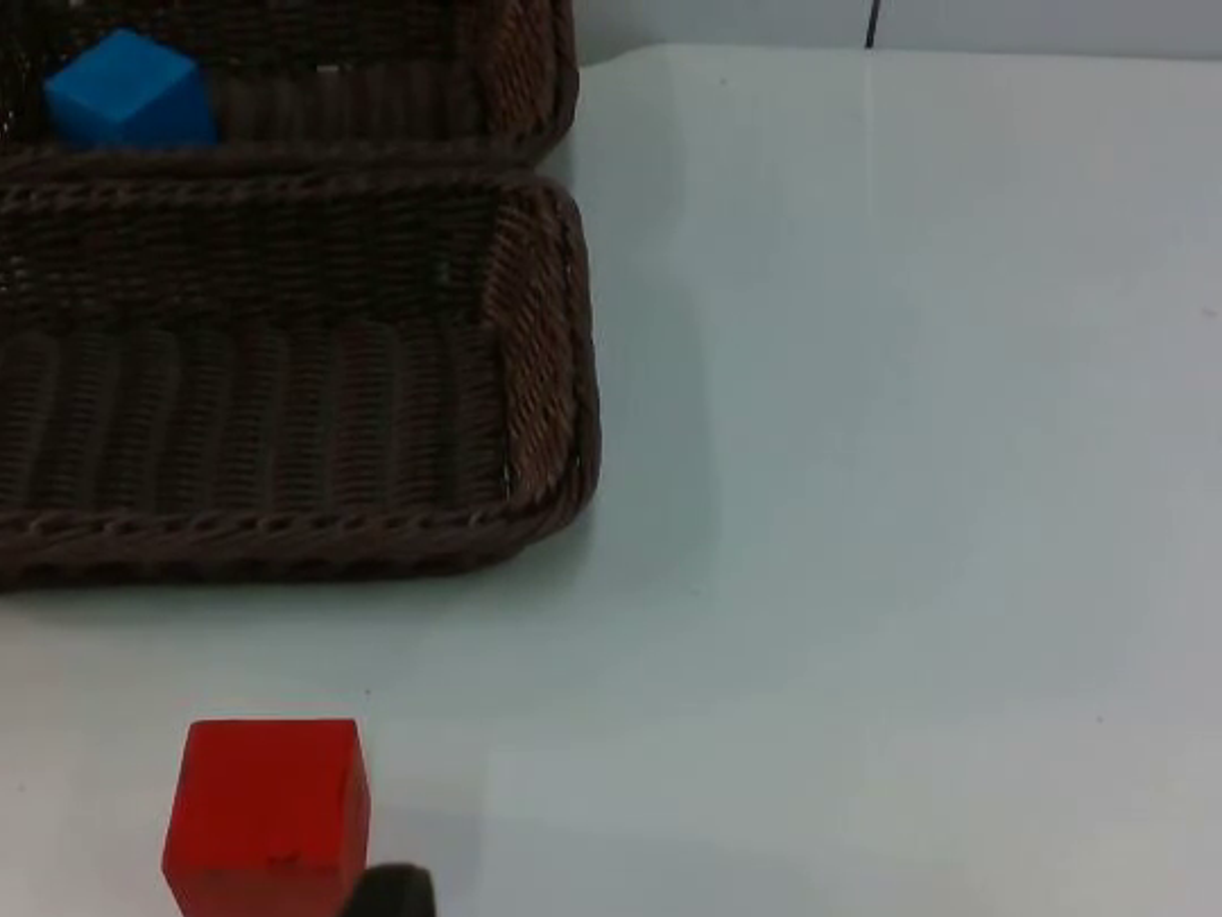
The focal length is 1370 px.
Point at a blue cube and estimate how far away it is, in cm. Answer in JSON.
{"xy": [127, 91], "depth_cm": 58.5}
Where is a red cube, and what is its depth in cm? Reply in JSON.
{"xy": [263, 861], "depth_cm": 37.7}
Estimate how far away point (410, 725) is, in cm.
45.7
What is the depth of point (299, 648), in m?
0.48
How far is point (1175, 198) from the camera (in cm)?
61.8
